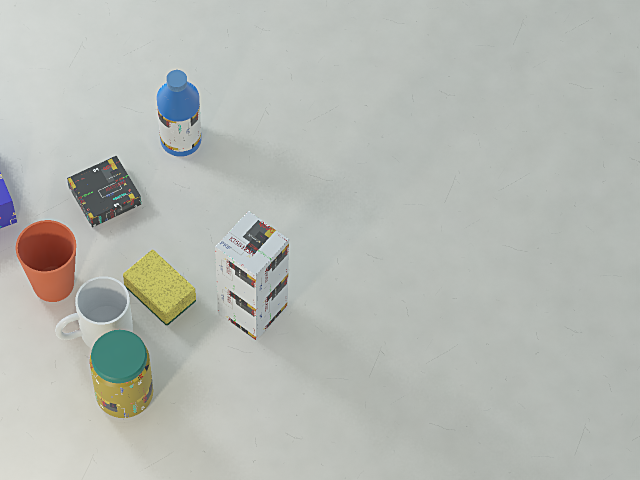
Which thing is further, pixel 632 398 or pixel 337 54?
pixel 337 54

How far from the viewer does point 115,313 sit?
2.87 metres

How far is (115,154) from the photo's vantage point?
300.3cm

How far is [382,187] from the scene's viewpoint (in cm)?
298.7

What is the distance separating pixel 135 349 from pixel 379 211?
47.1 centimetres

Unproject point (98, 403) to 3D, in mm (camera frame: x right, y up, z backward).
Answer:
(-312, -230, -2793)

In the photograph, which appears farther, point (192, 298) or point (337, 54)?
point (337, 54)

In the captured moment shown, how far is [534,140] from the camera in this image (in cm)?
303.4

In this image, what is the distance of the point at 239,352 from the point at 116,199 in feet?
0.99

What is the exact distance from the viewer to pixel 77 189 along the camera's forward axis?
2.94 metres

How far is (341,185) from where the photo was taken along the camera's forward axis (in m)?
2.99

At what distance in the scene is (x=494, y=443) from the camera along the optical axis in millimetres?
2793

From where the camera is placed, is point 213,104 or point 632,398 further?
point 213,104

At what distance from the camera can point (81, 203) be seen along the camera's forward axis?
2.93 meters

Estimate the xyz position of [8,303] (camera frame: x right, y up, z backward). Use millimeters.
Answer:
(-452, -92, -2878)

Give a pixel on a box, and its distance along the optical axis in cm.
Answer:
(104,191), 293.9 cm

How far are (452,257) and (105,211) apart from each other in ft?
1.70

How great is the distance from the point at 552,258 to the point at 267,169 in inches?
17.65
